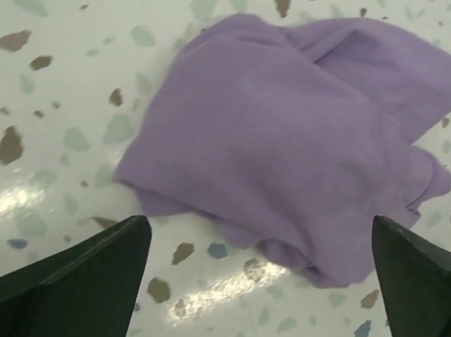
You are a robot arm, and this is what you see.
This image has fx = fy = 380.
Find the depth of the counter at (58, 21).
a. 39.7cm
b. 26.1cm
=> b.
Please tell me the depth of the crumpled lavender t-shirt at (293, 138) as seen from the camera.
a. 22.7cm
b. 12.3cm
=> a.
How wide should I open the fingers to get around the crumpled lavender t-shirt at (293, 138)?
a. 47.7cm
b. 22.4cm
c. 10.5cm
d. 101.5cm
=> b.
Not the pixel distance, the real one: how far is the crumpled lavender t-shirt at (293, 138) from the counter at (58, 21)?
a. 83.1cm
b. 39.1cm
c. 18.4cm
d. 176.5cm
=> c.
